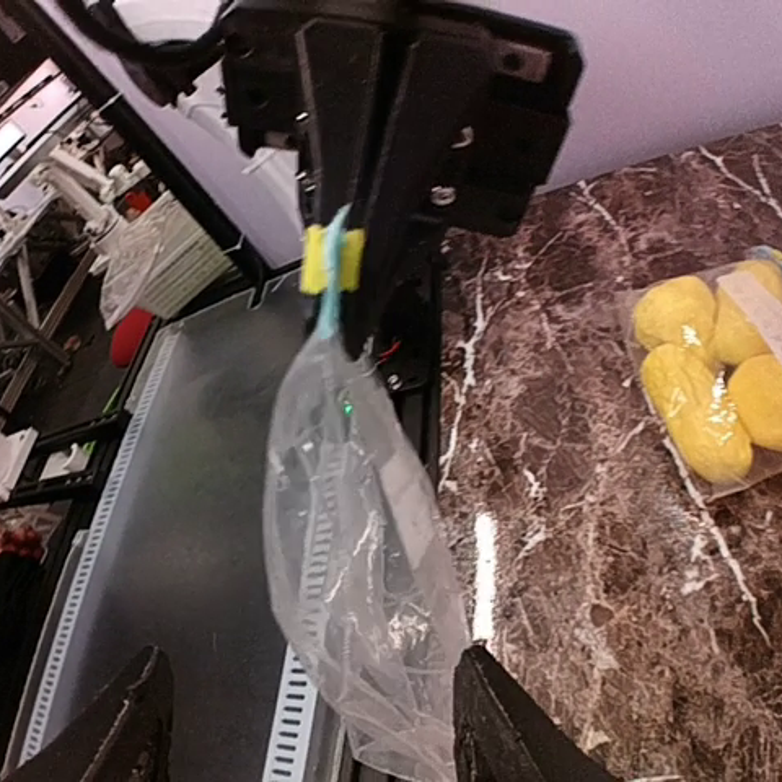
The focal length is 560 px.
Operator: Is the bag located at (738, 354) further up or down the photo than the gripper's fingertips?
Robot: In the photo, the bag located at (738, 354) appears further up.
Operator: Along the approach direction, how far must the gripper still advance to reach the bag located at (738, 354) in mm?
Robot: 232 millimeters from the fingertips.
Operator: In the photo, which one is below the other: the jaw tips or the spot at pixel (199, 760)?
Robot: In the photo, the spot at pixel (199, 760) is below the jaw tips.
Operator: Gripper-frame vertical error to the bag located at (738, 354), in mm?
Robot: Move the gripper 23 millimeters down.
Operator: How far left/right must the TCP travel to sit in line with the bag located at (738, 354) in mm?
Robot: From here, 296 millimeters right.
